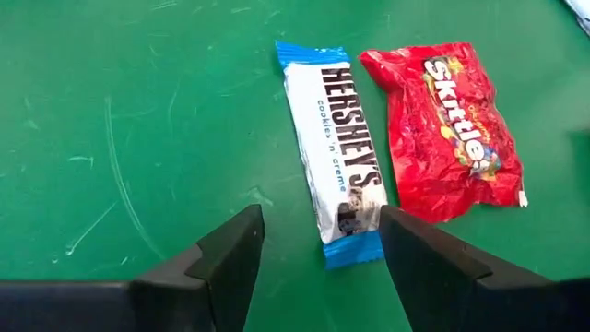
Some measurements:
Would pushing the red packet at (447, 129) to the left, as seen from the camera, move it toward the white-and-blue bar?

Yes.

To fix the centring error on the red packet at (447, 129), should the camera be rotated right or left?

Right.

